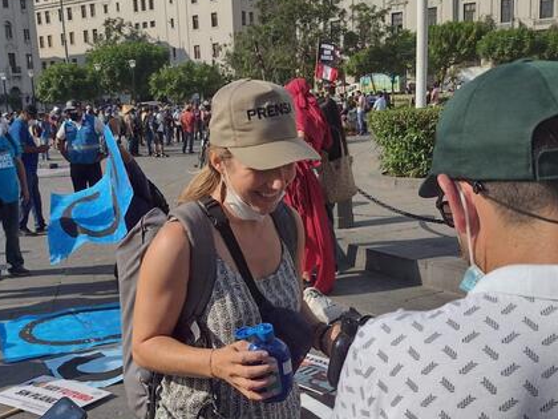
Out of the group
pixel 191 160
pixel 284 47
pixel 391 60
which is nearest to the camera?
pixel 191 160

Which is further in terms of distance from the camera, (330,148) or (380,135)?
(380,135)

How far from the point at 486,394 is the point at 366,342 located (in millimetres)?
188

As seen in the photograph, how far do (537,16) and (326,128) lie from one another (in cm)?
6329

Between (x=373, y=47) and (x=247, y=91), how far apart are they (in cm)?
4266

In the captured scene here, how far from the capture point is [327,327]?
6.97 feet

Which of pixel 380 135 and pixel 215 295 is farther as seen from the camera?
pixel 380 135

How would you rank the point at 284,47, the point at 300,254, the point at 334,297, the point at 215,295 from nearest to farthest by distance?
the point at 215,295, the point at 300,254, the point at 334,297, the point at 284,47

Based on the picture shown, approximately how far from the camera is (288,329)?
2018 mm

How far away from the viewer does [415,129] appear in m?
12.3

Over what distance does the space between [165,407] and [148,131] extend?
23586mm

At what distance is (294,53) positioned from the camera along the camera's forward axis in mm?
31701

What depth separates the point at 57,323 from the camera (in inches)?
248

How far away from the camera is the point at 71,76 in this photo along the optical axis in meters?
65.6

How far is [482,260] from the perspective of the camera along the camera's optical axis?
3.68ft

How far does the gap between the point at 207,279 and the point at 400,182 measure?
10.9 m

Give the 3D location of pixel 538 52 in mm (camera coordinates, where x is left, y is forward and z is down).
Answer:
(-19463, 54696, -11751)

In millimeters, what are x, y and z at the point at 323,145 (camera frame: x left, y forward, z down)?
(-458, 7347, -664)

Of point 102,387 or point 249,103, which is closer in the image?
point 249,103

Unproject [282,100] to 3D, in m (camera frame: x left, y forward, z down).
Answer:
(-0.01, 2.19, -0.34)

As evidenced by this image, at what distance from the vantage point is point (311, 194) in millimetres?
6783

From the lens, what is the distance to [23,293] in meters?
7.39

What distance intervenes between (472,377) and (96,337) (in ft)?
17.5
